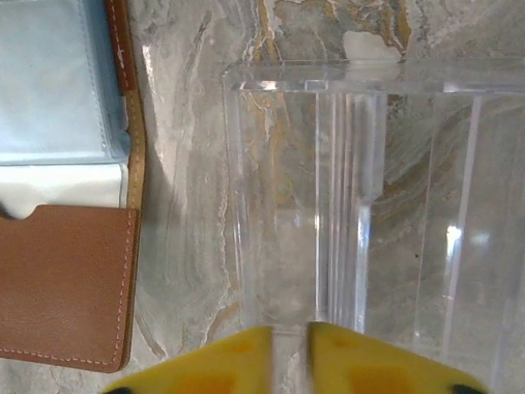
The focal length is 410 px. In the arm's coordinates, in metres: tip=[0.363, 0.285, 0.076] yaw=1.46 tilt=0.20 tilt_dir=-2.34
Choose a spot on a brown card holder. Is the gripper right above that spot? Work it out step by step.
Brown card holder: at (45, 281)
Going straight down, the gripper lands at: (314, 234)
Offset right in the picture ≈ -0.097 m
Offset up in the picture ≈ -0.013 m
Picture right, in the arm's axes = (cos(yaw), sin(yaw)) = (cos(1.46), sin(1.46)) = (0.111, 0.994)
Picture up, in the arm's axes = (-sin(yaw), cos(yaw)) = (-0.994, 0.111)
Move = offset right × picture right + offset up × picture up = -0.097 × (0.111, 0.994) + (-0.013) × (-0.994, 0.111) = (0.002, -0.098) m
Goal = tip + move = (0.363, 0.285) + (0.002, -0.098) = (0.365, 0.187) m
Length of the move = √(0.002² + (-0.098)²) = 0.098 m
Lined up (within 0.02 m)? 0.098 ≥ 0.02, so no
